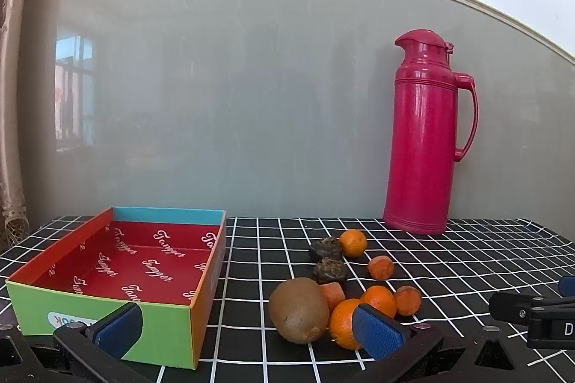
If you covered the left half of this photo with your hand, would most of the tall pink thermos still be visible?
Yes.
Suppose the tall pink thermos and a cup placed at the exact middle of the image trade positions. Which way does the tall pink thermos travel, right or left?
Left.
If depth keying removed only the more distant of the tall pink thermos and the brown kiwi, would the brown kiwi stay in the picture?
Yes.
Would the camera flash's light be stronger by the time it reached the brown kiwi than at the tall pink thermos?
Yes.
